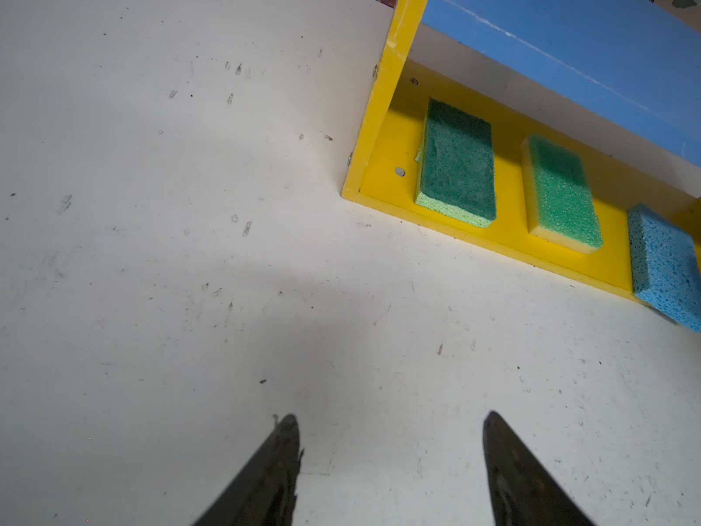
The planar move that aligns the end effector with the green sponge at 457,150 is 0.061 m to the right and 0.048 m up.
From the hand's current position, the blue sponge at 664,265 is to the right.
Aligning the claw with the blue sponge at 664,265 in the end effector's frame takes 0.286 m to the right and 0.058 m down.
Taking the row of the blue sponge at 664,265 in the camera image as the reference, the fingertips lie below it.
